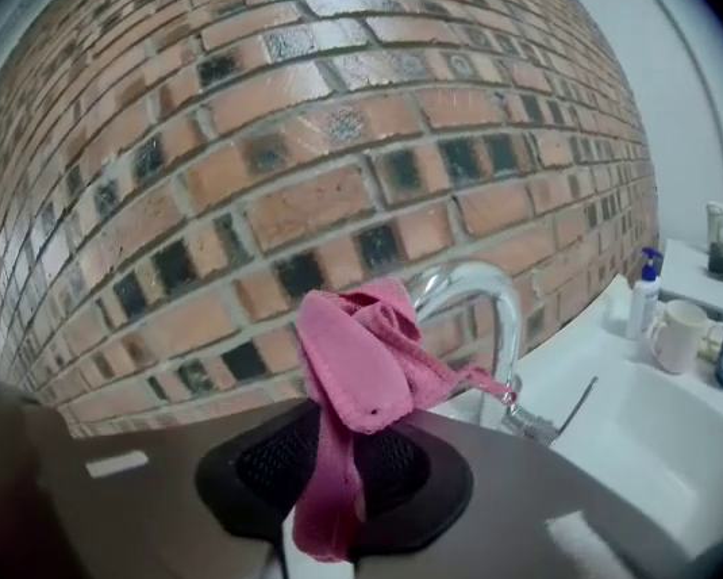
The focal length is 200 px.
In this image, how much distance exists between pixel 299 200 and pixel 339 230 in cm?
4.4

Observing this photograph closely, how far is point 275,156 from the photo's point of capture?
153 mm

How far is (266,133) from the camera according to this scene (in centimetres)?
14.6

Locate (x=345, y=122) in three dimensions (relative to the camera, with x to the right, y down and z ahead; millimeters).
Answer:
(-11, -152, 158)

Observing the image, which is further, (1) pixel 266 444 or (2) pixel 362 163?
(2) pixel 362 163

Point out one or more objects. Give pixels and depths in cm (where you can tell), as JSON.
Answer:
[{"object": "chrome faucet", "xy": [507, 321], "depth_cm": 14.9}, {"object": "spray bottle", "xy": [646, 292]}, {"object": "pink cloth", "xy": [360, 364]}]

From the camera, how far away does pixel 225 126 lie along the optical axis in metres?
0.135

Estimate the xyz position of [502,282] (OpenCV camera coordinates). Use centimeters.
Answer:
(10.0, -0.6, 13.3)

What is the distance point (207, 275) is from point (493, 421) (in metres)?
0.341

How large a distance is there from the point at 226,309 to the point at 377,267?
0.501 feet

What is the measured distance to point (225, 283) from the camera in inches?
6.57

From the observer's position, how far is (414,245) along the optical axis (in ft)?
0.646

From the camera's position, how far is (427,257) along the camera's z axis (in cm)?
20.3

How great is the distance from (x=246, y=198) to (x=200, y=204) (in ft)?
0.149

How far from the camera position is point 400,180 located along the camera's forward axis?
180 millimetres

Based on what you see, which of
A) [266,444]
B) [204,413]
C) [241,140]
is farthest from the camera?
[204,413]

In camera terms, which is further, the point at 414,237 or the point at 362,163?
the point at 414,237

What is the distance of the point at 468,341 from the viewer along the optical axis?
0.787 ft
